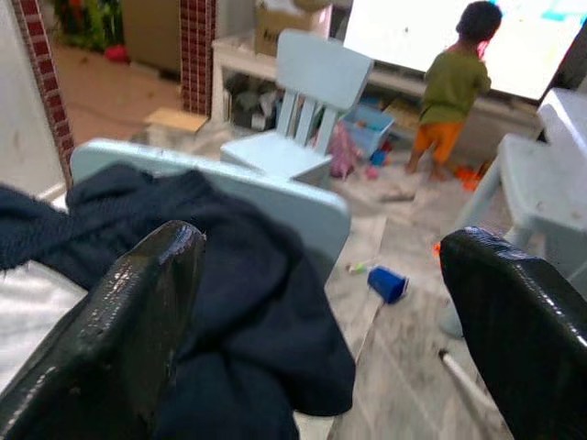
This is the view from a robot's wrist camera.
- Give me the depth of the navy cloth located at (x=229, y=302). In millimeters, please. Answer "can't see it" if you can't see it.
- 265 mm
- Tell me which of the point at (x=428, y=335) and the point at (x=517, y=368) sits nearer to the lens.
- The point at (x=517, y=368)
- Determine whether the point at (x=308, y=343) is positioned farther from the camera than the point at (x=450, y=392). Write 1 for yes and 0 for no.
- 0
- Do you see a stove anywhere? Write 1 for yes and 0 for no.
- 0
